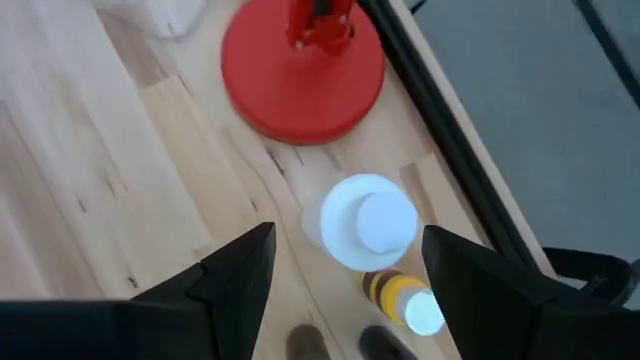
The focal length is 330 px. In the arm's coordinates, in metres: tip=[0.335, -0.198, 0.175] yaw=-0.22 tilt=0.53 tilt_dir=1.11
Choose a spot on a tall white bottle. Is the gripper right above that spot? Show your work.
Tall white bottle: at (369, 222)
Going straight down, the gripper lands at: (326, 235)
Gap right in the picture ≈ 0.016 m
Gap up in the picture ≈ 0.006 m
Picture right, in the arm's axes = (cos(yaw), sin(yaw)) = (cos(-0.22), sin(-0.22)) = (0.976, -0.218)
Picture up, in the arm's axes = (-sin(yaw), cos(yaw)) = (0.218, 0.976)
Move = gap right × picture right + gap up × picture up = 0.016 × (0.976, -0.218) + 0.006 × (0.218, 0.976) = (0.017, 0.002) m
Goal = tip + move = (0.335, -0.198) + (0.017, 0.002) = (0.352, -0.196) m
Length of the move = √(0.017² + 0.002²) = 0.017 m
Lined up (within 0.02 m)? 0.017 < 0.02, so yes
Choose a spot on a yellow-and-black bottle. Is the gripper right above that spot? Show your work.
Yellow-and-black bottle: at (401, 294)
Going straight down, the gripper lands at: (326, 235)
Gap right in the picture ≈ 0.059 m
Gap up in the picture ≈ -0.039 m
Picture right, in the arm's axes = (cos(yaw), sin(yaw)) = (cos(-0.22), sin(-0.22)) = (0.976, -0.218)
Picture up, in the arm's axes = (-sin(yaw), cos(yaw)) = (0.218, 0.976)
Move = gap right × picture right + gap up × picture up = 0.059 × (0.976, -0.218) + (-0.039) × (0.218, 0.976) = (0.049, -0.051) m
Goal = tip + move = (0.335, -0.198) + (0.049, -0.051) = (0.384, -0.249) m
Length of the move = √(0.049² + (-0.051)²) = 0.071 m
Lined up (within 0.02 m)? 0.071 ≥ 0.02, so no
